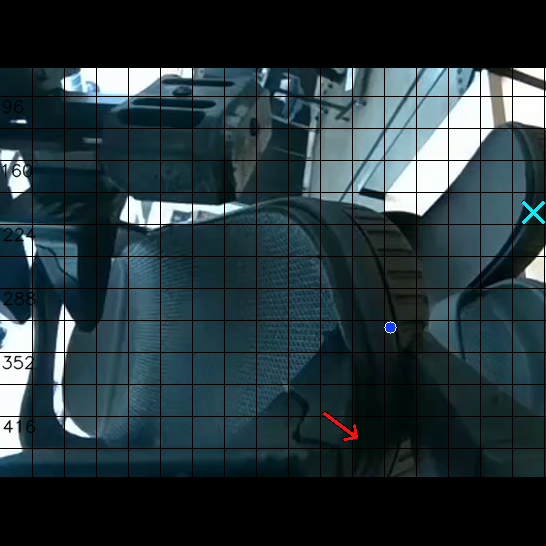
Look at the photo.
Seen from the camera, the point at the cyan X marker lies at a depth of 9.1 inches.
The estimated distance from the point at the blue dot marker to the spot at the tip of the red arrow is 0.9 inches.
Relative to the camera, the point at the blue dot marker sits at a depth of 3.8 inches.
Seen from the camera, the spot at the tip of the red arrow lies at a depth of 3.4 inches.
